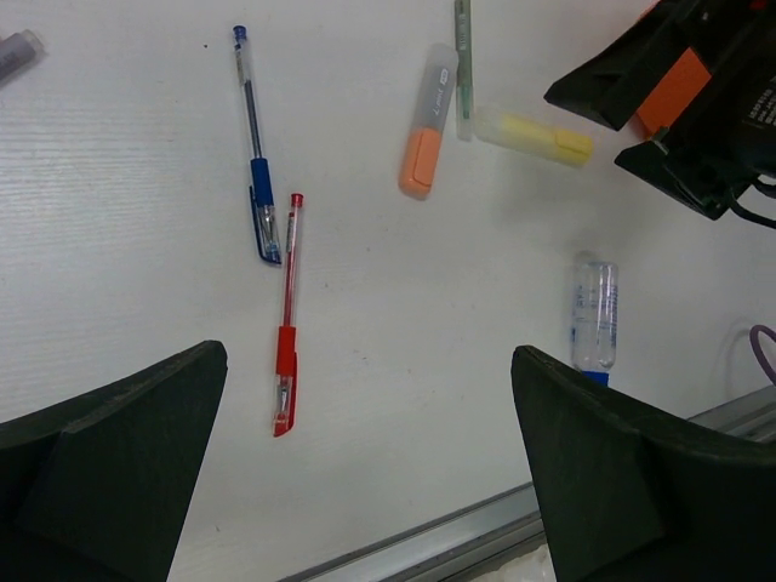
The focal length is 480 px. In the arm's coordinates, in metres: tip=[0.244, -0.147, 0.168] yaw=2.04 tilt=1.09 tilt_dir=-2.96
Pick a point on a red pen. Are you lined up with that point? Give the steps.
Red pen: at (286, 315)
Spot straight below the gripper: (255, 355)
Gap right in the picture ≈ 0.018 m
Gap up in the picture ≈ 0.024 m
Picture right, in the arm's axes = (cos(yaw), sin(yaw)) = (cos(2.04), sin(2.04)) = (-0.452, 0.892)
Picture up, in the arm's axes = (-sin(yaw), cos(yaw)) = (-0.892, -0.452)
Move = gap right * picture right + gap up * picture up = 0.018 * (-0.452, 0.892) + 0.024 * (-0.892, -0.452) = (-0.030, 0.005) m
New position = tip + move = (0.244, -0.147) + (-0.030, 0.005) = (0.214, -0.142) m
Distance to move = sqrt((-0.030)^2 + 0.005^2) = 0.030 m
Lined up (within 0.02 m)? 0.030 >= 0.02, so no
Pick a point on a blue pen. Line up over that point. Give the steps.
Blue pen: at (255, 146)
Spot straight below the gripper: (255, 355)
Gap right in the picture ≈ -0.007 m
Gap up in the picture ≈ 0.127 m
Picture right, in the arm's axes = (cos(yaw), sin(yaw)) = (cos(2.04), sin(2.04)) = (-0.452, 0.892)
Picture up, in the arm's axes = (-sin(yaw), cos(yaw)) = (-0.892, -0.452)
Move = gap right * picture right + gap up * picture up = -0.007 * (-0.452, 0.892) + 0.127 * (-0.892, -0.452) = (-0.110, -0.064) m
New position = tip + move = (0.244, -0.147) + (-0.110, -0.064) = (0.134, -0.211) m
Distance to move = sqrt((-0.110)^2 + (-0.064)^2) = 0.127 m
Lined up already (within 0.02 m)? 0.127 >= 0.02, so no
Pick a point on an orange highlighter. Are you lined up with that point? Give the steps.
Orange highlighter: at (424, 121)
Spot straight below the gripper: (255, 355)
Gap right in the picture ≈ 0.111 m
Gap up in the picture ≈ 0.169 m
Picture right, in the arm's axes = (cos(yaw), sin(yaw)) = (cos(2.04), sin(2.04)) = (-0.452, 0.892)
Picture up, in the arm's axes = (-sin(yaw), cos(yaw)) = (-0.892, -0.452)
Move = gap right * picture right + gap up * picture up = 0.111 * (-0.452, 0.892) + 0.169 * (-0.892, -0.452) = (-0.201, 0.023) m
New position = tip + move = (0.244, -0.147) + (-0.201, 0.023) = (0.043, -0.124) m
Distance to move = sqrt((-0.201)^2 + 0.023^2) = 0.202 m
Lined up (within 0.02 m)? 0.202 >= 0.02, so no
